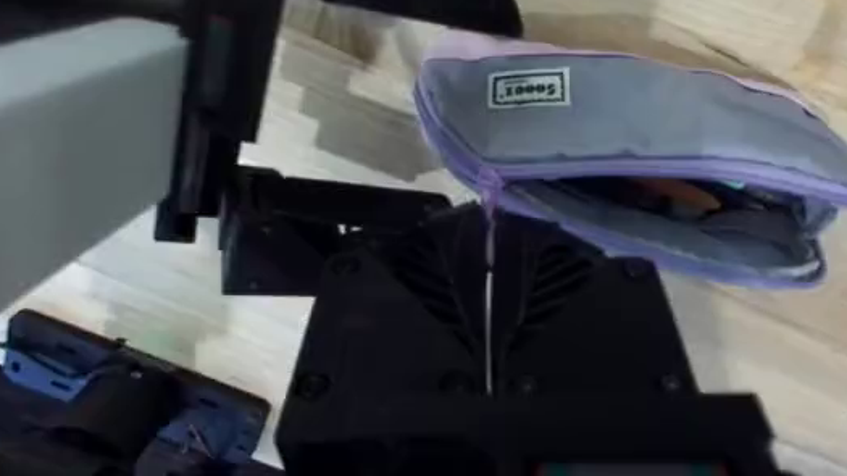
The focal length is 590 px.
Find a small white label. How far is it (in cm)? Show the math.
Pixel: (520, 87)
Opposite edges: (489, 89), (568, 86)
Span in the image = sqrt((568 - 489)**2 + (89 - 86)**2) = 79 px
Real span ~ 3.8 cm
Distance from the camera = focal length * real span / span in the image = 590 * 3.8 / 79 = 28.4 cm
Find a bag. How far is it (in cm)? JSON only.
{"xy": [681, 162], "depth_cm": 24.3}
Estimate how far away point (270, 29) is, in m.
0.178
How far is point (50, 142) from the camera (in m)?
0.132
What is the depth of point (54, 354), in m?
0.450
